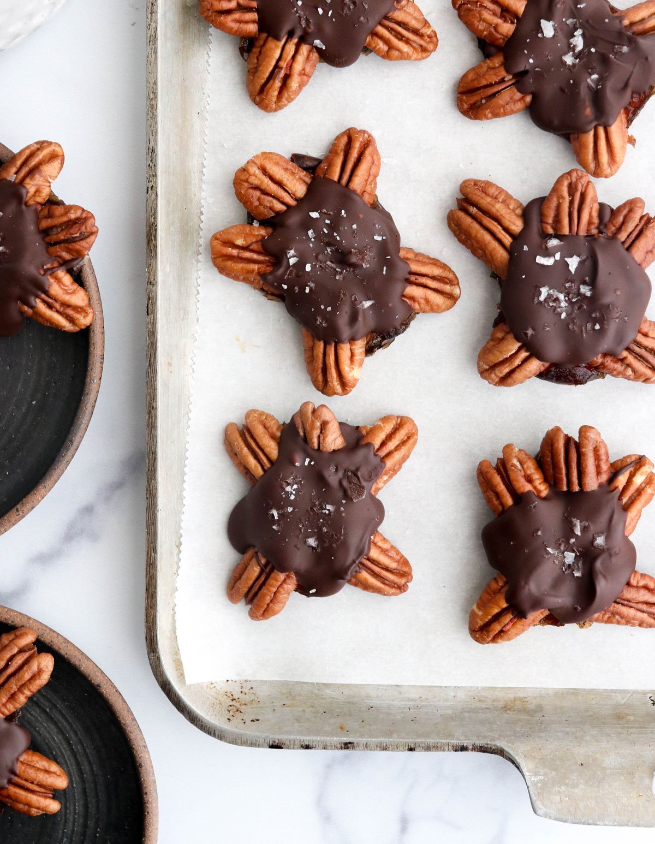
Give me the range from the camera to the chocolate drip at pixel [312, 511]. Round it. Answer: 12 inches.
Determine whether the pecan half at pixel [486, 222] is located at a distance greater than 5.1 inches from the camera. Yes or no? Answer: Yes
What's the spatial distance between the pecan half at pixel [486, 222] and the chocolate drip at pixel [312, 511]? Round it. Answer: roughly 4 inches
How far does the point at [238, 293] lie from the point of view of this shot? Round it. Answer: 13 inches, roughly.
